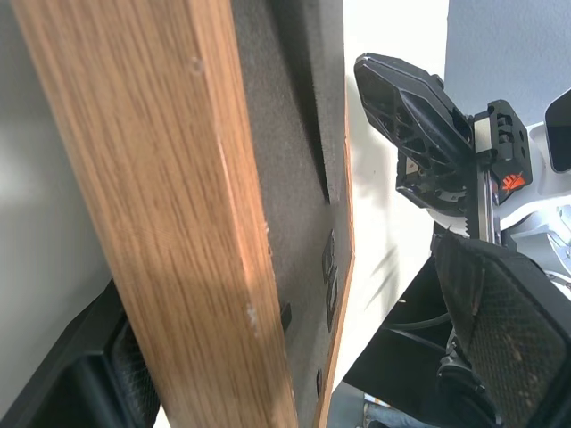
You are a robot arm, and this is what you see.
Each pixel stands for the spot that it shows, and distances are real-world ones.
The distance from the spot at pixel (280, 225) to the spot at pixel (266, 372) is 2.8 centimeters.
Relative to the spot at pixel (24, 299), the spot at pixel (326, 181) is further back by 4.9 centimeters.
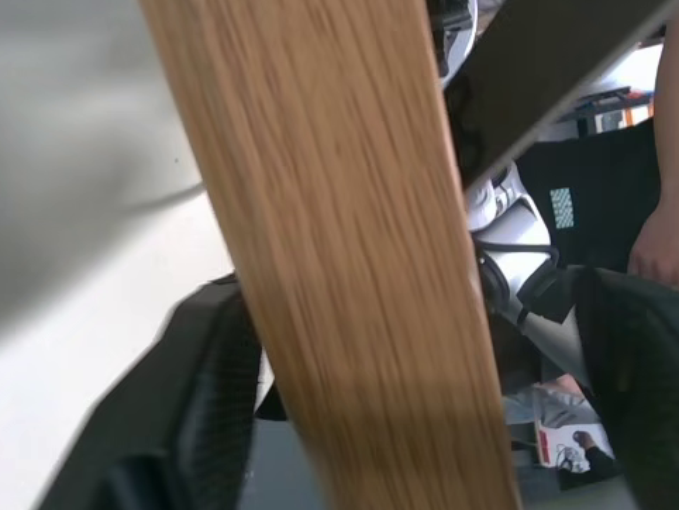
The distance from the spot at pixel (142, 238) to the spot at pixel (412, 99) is 20.7 centimeters.
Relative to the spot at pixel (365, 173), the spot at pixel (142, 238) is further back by 18.0 centimeters.
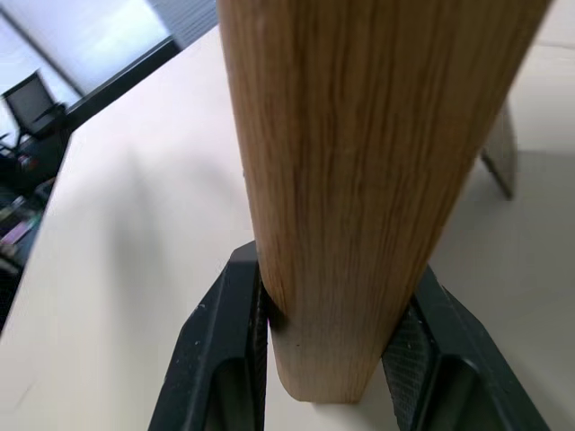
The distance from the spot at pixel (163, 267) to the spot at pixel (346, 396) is 13.8 centimeters.
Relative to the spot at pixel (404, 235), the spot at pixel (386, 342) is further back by 2.1 centimeters.
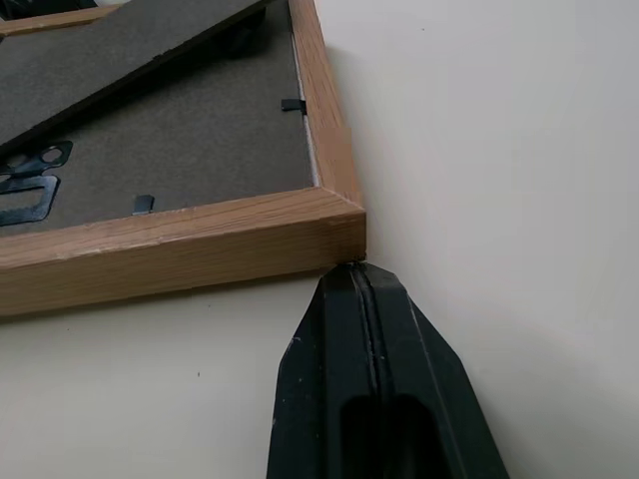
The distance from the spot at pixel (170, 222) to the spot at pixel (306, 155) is 4.0 centimeters.
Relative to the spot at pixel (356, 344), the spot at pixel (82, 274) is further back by 2.3 centimeters.
